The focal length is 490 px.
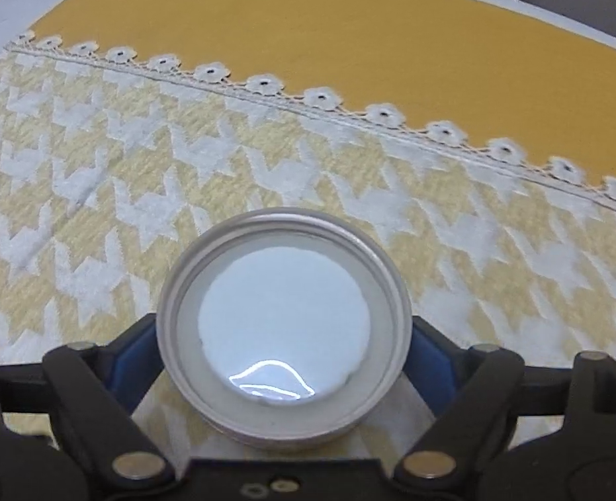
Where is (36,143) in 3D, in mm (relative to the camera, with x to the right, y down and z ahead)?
(-154, -59, 245)

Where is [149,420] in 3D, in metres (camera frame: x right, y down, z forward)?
(-0.058, 0.064, 0.169)

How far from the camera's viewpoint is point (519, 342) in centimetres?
18.9

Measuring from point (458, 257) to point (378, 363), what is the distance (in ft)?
0.34

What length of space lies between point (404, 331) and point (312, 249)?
0.04 m

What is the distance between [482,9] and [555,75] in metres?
0.09

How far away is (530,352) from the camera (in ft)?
0.61

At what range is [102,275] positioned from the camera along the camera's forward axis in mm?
202

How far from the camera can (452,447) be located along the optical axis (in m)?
0.06

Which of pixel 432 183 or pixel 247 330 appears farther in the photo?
pixel 432 183

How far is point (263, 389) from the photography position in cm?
12.1

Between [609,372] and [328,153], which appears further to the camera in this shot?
[328,153]

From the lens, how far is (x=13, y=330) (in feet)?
0.60

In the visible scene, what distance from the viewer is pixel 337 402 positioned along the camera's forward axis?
12.0cm

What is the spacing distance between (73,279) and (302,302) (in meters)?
0.12

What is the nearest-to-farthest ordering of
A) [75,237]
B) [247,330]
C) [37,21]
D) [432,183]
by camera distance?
[247,330] → [75,237] → [432,183] → [37,21]

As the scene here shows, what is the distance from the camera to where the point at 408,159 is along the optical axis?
242 mm

